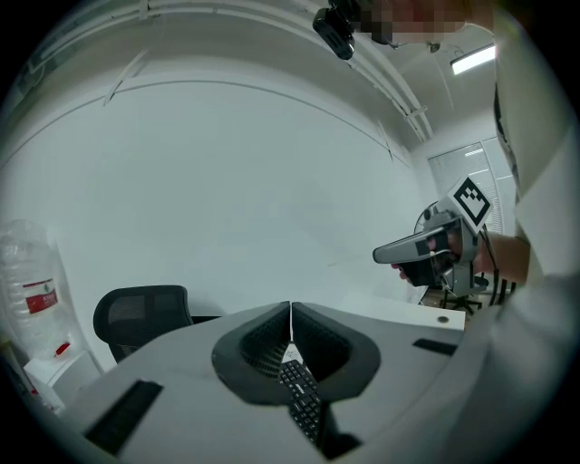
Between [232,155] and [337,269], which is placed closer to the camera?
[232,155]

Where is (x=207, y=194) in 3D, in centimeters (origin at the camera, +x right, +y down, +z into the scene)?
(-31.6, -14.7, 46.9)

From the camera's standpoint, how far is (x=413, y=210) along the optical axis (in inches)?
53.07

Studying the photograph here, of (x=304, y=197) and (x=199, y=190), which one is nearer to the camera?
(x=199, y=190)

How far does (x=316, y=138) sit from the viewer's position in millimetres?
738

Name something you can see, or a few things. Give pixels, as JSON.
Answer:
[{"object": "keyboard", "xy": [306, 406]}]

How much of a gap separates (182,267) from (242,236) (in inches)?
9.93

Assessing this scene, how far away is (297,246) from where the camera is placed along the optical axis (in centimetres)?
62.0

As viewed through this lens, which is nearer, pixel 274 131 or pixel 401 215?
pixel 274 131

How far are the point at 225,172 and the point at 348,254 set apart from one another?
75.6 centimetres

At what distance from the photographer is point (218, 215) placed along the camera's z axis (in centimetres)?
48.5

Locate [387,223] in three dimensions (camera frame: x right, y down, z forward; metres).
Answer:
(0.806, -0.076, 0.988)

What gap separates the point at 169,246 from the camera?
0.397 m

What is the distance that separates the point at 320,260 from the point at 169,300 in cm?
61.6

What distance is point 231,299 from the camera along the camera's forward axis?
1.566 ft

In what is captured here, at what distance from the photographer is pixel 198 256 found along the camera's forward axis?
44.1cm

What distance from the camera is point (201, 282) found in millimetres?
436

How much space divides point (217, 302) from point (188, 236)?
10.51 inches
